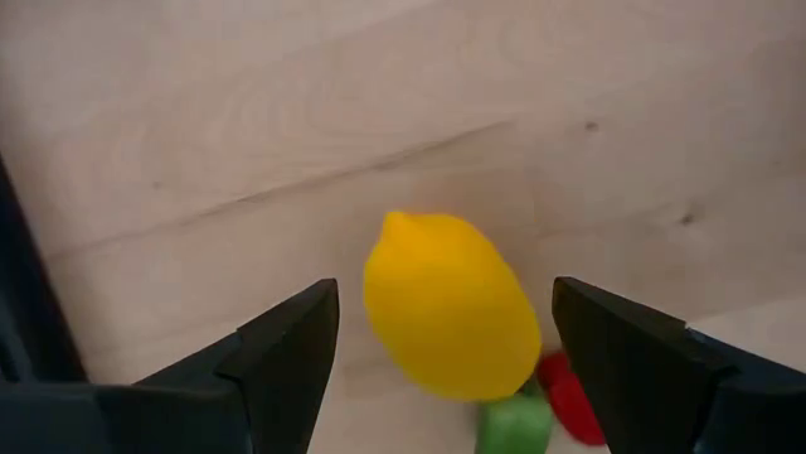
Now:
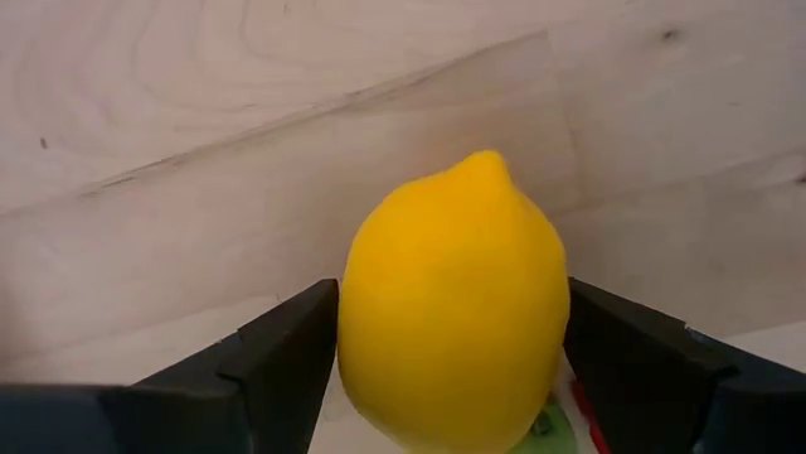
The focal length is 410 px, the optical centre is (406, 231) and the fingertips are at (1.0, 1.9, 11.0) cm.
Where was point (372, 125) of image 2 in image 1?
[395, 179]
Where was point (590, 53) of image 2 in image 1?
[542, 136]
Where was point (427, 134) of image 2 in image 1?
[433, 186]
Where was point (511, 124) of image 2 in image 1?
[491, 181]
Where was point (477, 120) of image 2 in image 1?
[467, 178]
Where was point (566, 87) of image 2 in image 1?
[527, 157]
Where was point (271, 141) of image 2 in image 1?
[324, 187]
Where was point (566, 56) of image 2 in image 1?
[527, 136]
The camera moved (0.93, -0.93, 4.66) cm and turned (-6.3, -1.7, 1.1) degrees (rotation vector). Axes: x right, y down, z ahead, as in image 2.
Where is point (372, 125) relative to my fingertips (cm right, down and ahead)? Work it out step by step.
Same point in image 1: (395, 179)
Lens distortion: small
With the camera's turn undone = (395, 179) rotated by (6.3, 1.7, -1.1) degrees = (406, 132)
Shift in x = 406 − 372 = 34 px
Pixels from centre = 406 − 406 = 0 px
Depth = (focal length × move right − pixels from centre × move ahead) / shift = (410 × 0.93 − 0 × 4.66) / 34 = (381.3 − 0) / 34 = 381.3 / 34 = 11.2 cm
Right of the camera = (x − centre x) × depth / focal length = (372 − 406) × 11.2 / 410 = -0.9 cm
Down from the camera = (y − centre y) × depth / focal length = (125 − 231) × 11.2 / 410 = -2.9 cm
From the fingertips = (right, down, depth) − fingertips = (-0.9, -2.9, 11.2) − (1.0, 1.9, 11.0) = (-1.9, -4.8, 0.2) cm
Between the fingers? no
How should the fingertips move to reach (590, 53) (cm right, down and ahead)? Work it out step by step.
Same point in image 1: (542, 136)
Lens distortion: small
With the camera's turn undone = (542, 136) rotated by (6.3, 1.7, -1.1) degrees = (558, 83)
Shift in x = 558 − 590 = -32 px
Pixels from centre = 558 − 406 = 152 px
Depth = (focal length × move right − pixels from centre × move ahead) / shift = (410 × 0.93 − 152 × 4.66) / (-32) = (381.3 − 708.32) / (-32) = -327.02 / (-32) = 10.2 cm
Right of the camera = (x − centre x) × depth / focal length = (590 − 406) × 10.2 / 410 = 4.6 cm
Down from the camera = (y − centre y) × depth / focal length = (53 − 231) × 10.2 / 410 = -4.4 cm
From the fingertips = (right, down, depth) − fingertips = (4.6, -4.4, 10.2) − (1.0, 1.9, 11.0) = (3.6, -6.3, -0.8) cm
Between the fingers? no
